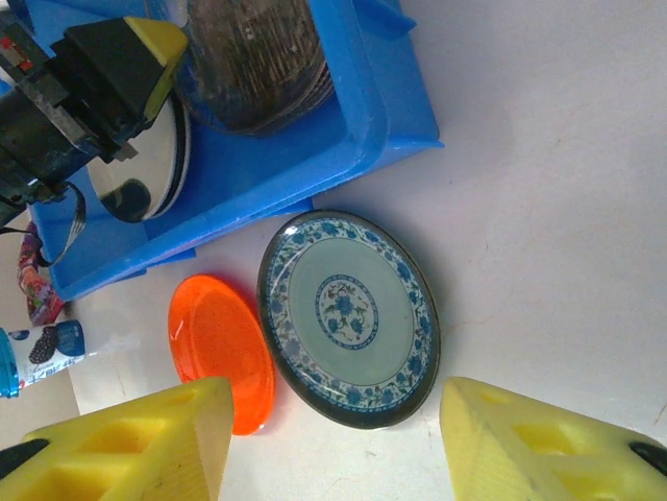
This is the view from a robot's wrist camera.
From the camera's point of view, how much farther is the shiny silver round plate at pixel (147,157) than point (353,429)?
2.5 inches
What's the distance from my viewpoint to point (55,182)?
10.2 inches
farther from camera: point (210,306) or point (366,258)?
Point (210,306)
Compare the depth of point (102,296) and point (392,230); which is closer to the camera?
Point (392,230)
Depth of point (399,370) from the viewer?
10.4 inches
